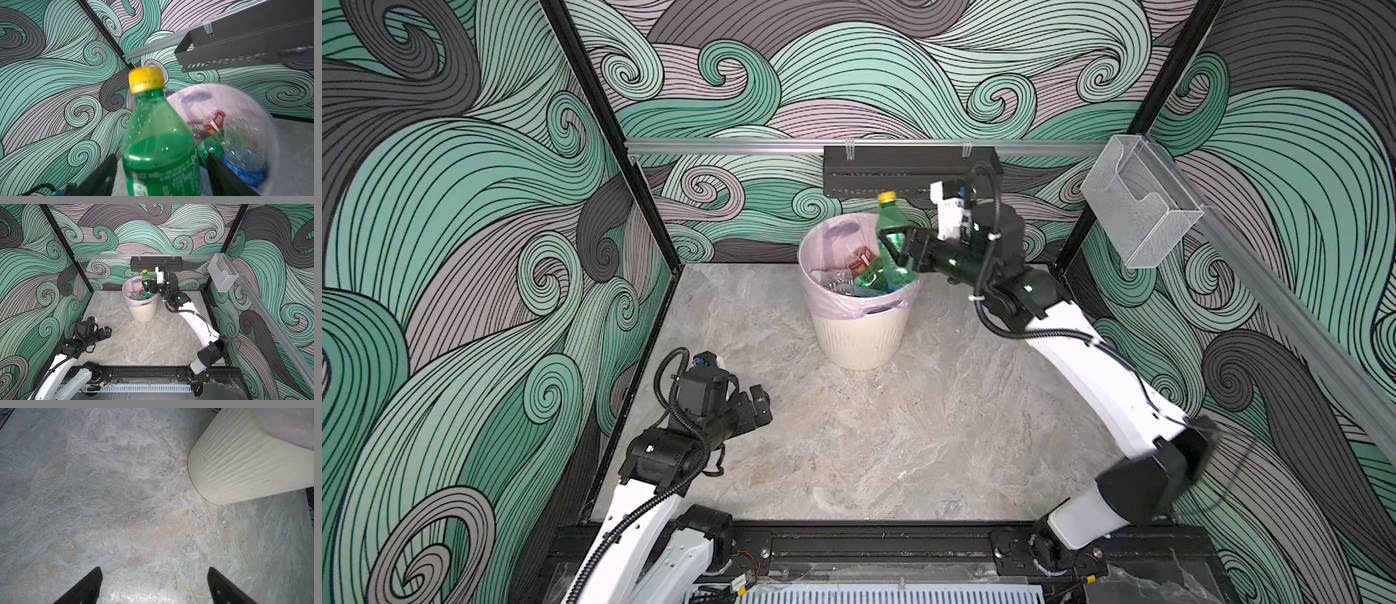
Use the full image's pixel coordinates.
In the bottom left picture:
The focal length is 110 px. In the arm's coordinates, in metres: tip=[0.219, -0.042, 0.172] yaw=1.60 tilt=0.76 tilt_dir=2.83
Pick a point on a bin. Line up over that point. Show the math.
Bin: pixel (238, 467)
Going straight down, the gripper lands at: (131, 550)
Error right in the image: about 0.186 m
Error up in the image: about 0.151 m
Image right, in the arm's axes = (cos(yaw), sin(yaw)) = (cos(1.60), sin(1.60)) = (-0.029, 1.000)
Image up, in the arm's axes = (-sin(yaw), cos(yaw)) = (-1.000, -0.029)
Move = error right * image right + error up * image up = 0.186 * (-0.029, 1.000) + 0.151 * (-1.000, -0.029) = (-0.156, 0.182) m
New position = tip + move = (0.219, -0.042) + (-0.156, 0.182) = (0.063, 0.140) m
Distance to move = sqrt((-0.156)^2 + 0.182^2) = 0.240 m
Lined up before moving (within 0.02 m)? 0.240 >= 0.02, so no
